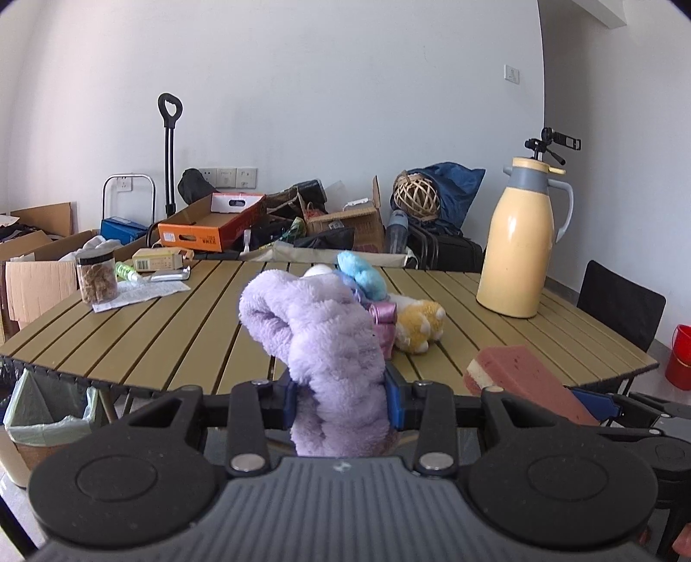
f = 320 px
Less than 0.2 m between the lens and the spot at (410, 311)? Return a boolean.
False
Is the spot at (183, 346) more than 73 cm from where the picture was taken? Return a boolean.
False
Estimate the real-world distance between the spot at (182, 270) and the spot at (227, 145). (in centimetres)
78.0 cm
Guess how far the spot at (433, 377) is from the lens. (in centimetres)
38.4 cm
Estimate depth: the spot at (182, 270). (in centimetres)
68.5 cm
